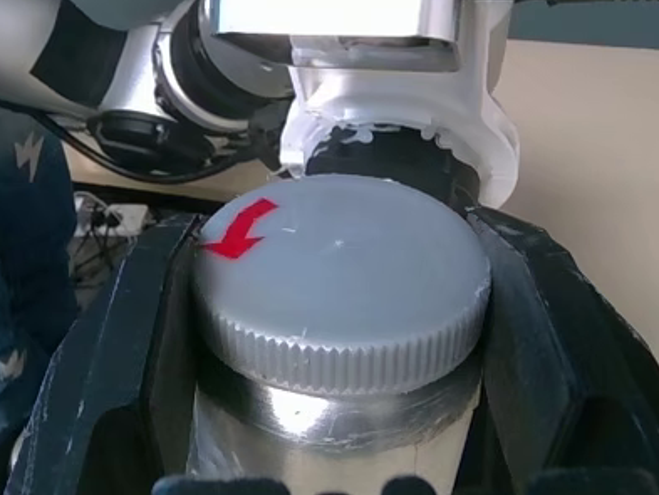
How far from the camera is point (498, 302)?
10.9cm

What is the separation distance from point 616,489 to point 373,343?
38 mm

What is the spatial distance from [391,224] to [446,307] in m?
0.021

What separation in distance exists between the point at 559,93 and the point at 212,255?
0.568 meters

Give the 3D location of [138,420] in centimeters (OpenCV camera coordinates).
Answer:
(-2.3, 2.1, 8.1)

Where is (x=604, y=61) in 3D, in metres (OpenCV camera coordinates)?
(0.269, -0.183, 0.651)

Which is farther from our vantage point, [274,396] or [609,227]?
[609,227]

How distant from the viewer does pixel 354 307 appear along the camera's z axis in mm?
102

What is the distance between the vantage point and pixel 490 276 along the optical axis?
112mm

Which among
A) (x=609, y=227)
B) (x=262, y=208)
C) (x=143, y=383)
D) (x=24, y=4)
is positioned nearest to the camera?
(x=143, y=383)

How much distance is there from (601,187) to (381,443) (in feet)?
1.473

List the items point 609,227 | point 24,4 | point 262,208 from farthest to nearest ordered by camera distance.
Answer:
point 609,227
point 24,4
point 262,208

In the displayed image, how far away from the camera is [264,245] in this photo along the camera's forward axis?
0.114 meters

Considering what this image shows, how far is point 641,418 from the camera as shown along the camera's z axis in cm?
8.1

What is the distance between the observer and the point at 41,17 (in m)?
0.330

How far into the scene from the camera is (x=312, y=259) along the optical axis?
11.1cm

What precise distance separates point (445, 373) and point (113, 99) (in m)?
0.300

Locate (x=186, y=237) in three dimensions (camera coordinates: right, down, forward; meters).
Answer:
(-0.025, -0.002, 0.112)

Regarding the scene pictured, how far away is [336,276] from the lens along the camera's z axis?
108 mm

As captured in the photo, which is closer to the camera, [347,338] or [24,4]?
[347,338]

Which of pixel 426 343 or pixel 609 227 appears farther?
pixel 609 227

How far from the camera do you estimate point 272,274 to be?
0.354 feet

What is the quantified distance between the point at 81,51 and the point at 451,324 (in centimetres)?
31.0
